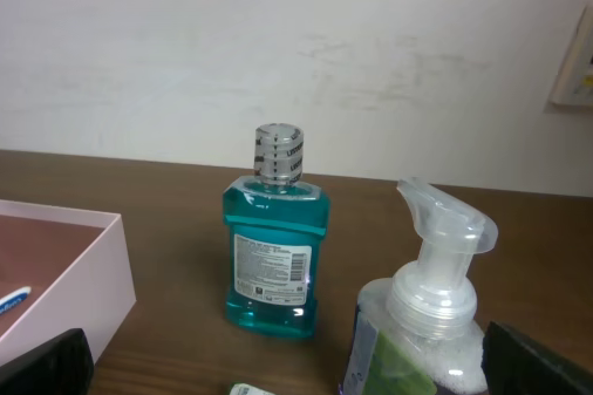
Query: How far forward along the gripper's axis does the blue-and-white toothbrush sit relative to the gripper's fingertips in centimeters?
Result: 19
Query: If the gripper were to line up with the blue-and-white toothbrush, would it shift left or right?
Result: left
